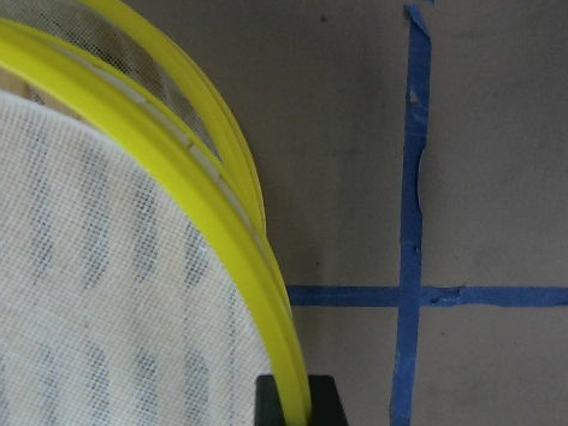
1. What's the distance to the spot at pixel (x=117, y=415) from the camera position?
Maybe 19.6 centimetres.
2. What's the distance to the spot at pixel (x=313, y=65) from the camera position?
Maybe 24.6 centimetres.
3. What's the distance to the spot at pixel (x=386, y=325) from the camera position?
Maybe 26.9 centimetres.
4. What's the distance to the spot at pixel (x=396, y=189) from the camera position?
Maybe 25.7 centimetres.
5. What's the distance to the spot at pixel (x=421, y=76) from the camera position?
Maybe 24.9 centimetres.
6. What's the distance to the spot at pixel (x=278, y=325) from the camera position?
Maybe 13.7 centimetres.
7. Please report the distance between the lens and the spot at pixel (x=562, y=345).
It's 27.3 centimetres away.
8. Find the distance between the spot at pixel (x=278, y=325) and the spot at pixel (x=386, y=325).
Roughly 14.4 centimetres.
